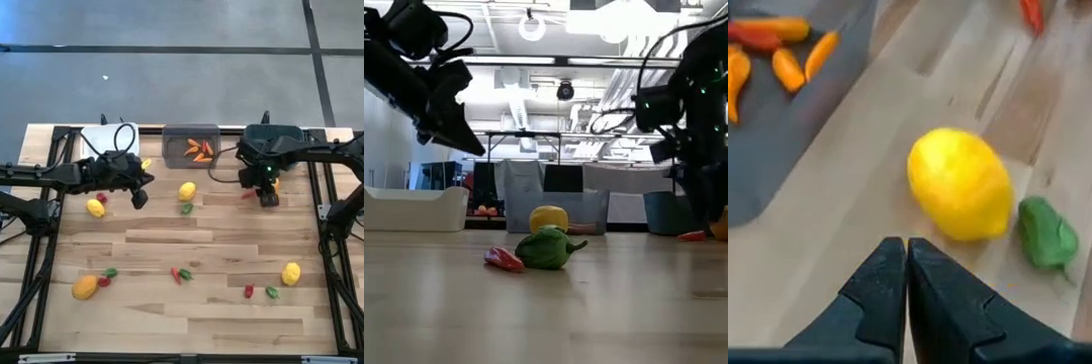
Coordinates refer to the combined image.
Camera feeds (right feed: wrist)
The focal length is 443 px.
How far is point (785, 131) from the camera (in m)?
0.236
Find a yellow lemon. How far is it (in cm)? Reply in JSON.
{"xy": [960, 186], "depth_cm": 21.8}
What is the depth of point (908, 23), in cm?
35.7
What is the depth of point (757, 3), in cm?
36.0
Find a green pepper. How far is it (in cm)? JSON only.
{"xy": [1049, 235], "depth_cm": 23.4}
